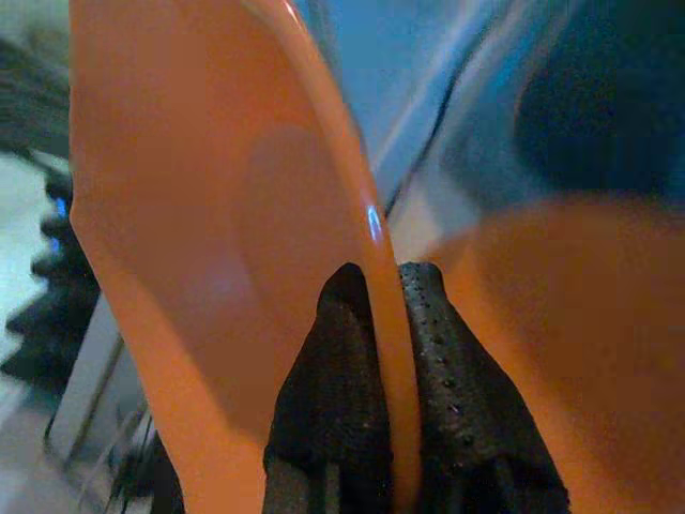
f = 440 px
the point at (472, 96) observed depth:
38.7 cm.
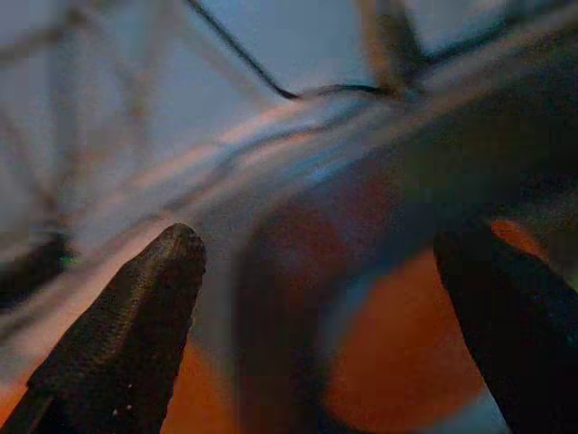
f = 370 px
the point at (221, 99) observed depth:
38.7 cm.
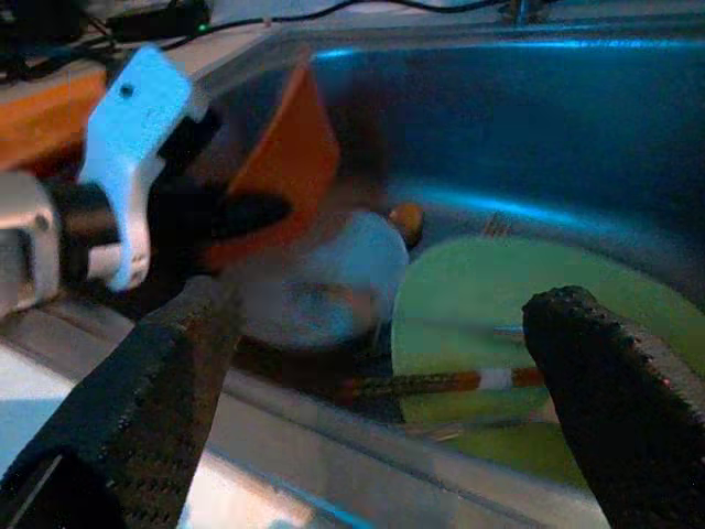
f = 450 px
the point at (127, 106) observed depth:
19.8 cm.
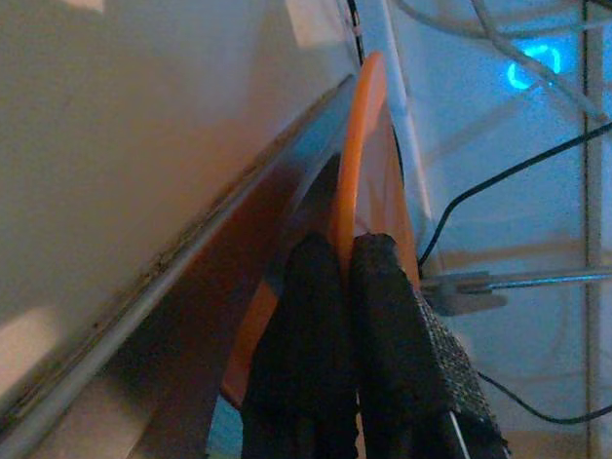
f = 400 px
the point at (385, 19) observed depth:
36.2 cm.
